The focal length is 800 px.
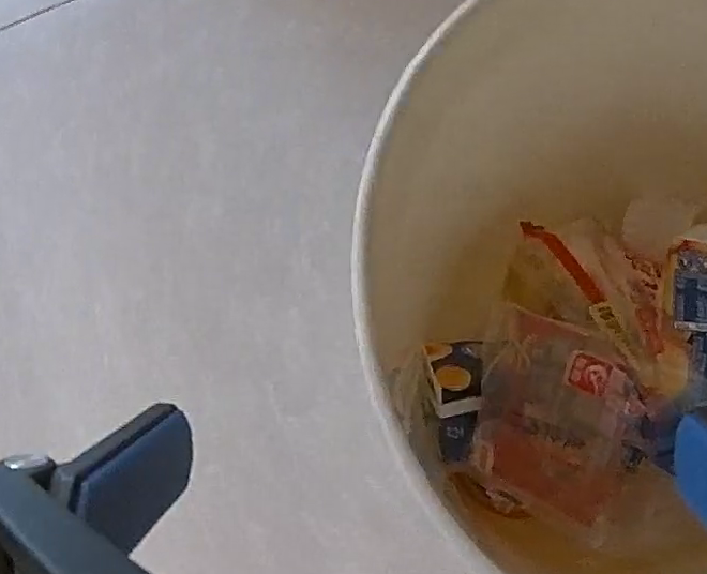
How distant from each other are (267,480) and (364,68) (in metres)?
0.30

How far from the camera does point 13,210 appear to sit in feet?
1.85

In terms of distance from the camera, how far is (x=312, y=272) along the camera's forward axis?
1.741ft

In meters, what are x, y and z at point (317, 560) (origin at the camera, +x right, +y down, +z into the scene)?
(-0.025, 0.171, 0.482)

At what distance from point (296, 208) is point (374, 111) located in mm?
90

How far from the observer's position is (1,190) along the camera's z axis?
1.870 ft

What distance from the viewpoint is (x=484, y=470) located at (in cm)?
32.0

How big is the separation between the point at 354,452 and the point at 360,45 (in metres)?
0.29

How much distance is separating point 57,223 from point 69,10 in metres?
0.19

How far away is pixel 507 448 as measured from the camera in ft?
1.04

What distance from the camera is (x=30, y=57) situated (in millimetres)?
600

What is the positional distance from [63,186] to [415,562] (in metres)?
0.36

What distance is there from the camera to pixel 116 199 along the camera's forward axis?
1.829 feet

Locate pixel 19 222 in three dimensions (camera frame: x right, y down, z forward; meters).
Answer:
(-0.250, -0.046, 0.561)

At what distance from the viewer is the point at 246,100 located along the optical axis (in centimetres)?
57.0

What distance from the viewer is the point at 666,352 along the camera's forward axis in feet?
0.97

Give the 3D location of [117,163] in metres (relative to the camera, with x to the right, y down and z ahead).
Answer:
(-0.174, -0.089, 0.566)
